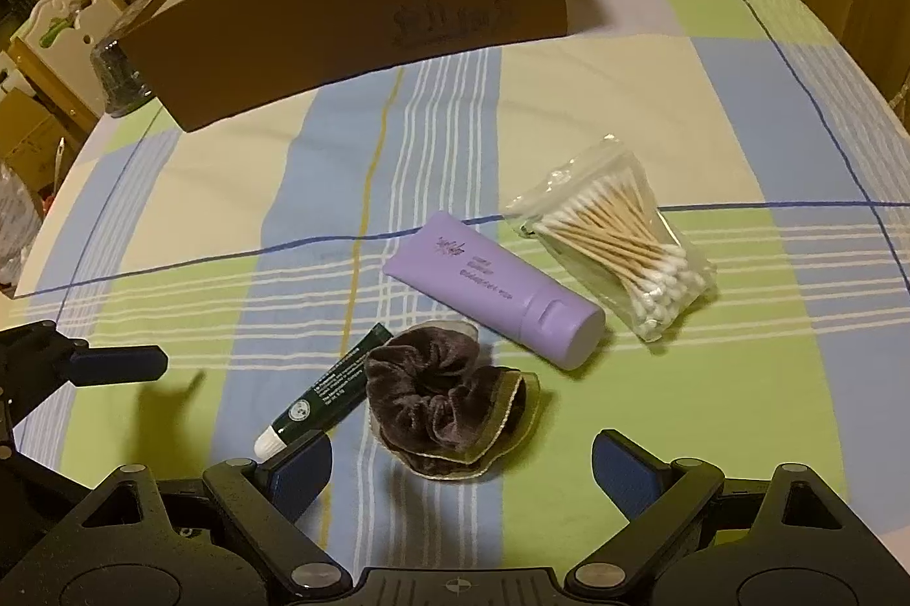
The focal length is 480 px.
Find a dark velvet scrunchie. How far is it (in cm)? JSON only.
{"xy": [444, 398], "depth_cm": 16.7}
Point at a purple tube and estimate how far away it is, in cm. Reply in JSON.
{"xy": [498, 290], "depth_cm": 19.0}
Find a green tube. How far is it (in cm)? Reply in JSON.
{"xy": [323, 390], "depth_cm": 19.9}
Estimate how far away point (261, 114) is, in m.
0.335
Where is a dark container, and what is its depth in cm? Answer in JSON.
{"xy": [120, 74], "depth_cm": 38.0}
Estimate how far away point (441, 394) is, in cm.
18.1
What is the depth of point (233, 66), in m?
0.302
